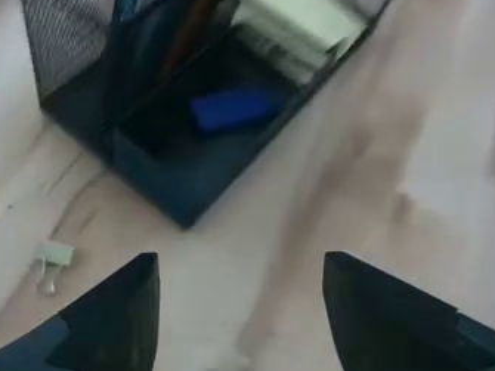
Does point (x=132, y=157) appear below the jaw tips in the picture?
no
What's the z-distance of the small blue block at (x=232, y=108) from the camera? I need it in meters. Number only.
0.270
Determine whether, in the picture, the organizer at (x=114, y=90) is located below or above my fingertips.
above
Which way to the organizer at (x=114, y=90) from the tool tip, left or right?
left
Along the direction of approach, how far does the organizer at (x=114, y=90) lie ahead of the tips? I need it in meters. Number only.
0.136
